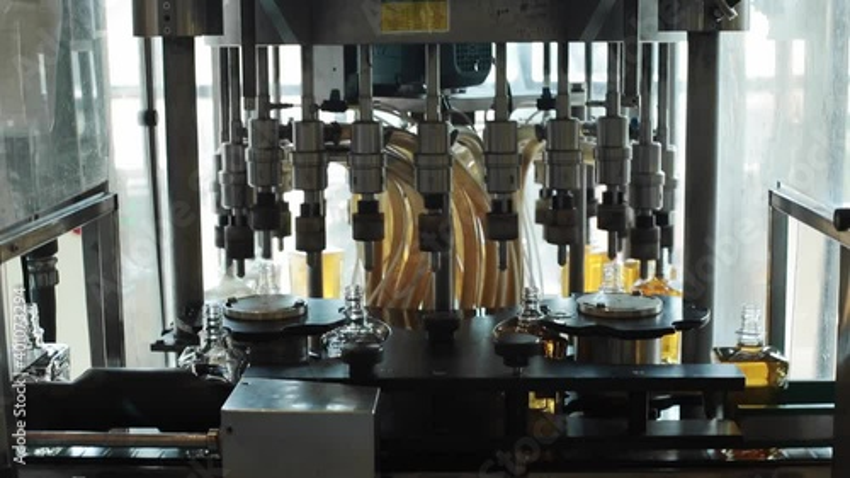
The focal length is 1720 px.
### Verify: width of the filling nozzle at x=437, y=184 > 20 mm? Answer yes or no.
yes

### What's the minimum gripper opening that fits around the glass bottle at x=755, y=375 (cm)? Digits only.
11.9

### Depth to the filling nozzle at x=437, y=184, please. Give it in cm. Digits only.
272.6

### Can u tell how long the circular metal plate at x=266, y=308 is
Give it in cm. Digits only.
13.3

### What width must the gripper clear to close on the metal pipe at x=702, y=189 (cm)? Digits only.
5.2

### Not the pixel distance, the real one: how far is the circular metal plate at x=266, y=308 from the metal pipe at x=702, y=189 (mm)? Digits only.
768

